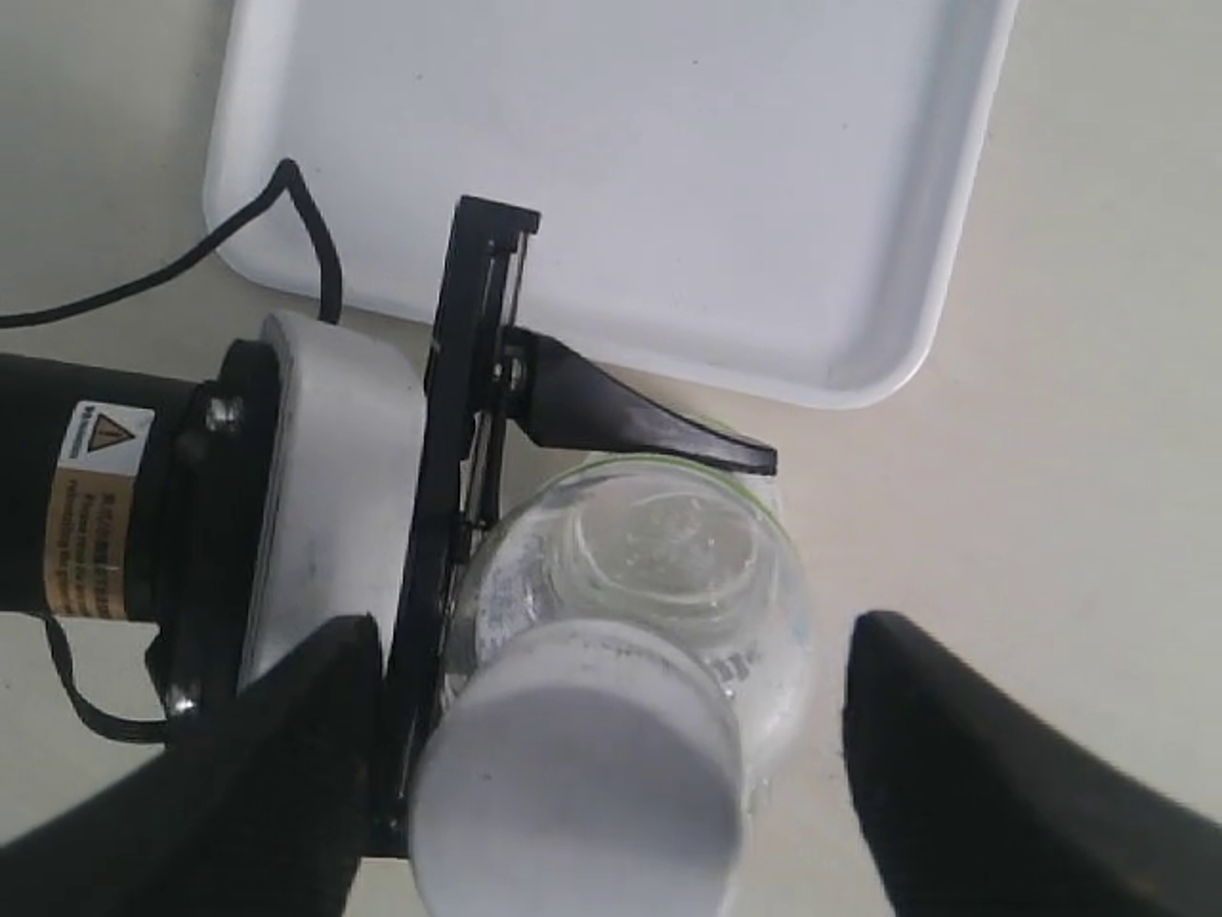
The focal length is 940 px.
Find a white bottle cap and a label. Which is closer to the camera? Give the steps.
White bottle cap: pixel (579, 784), depth: about 10.7 cm
Label: pixel (107, 434), depth: about 19.7 cm
Depths: 10.7 < 19.7
Closer to the camera: white bottle cap
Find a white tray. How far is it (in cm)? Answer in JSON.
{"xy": [745, 170], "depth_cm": 32.6}
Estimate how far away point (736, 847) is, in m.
0.107
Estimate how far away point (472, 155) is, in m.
0.339
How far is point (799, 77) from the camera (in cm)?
32.2
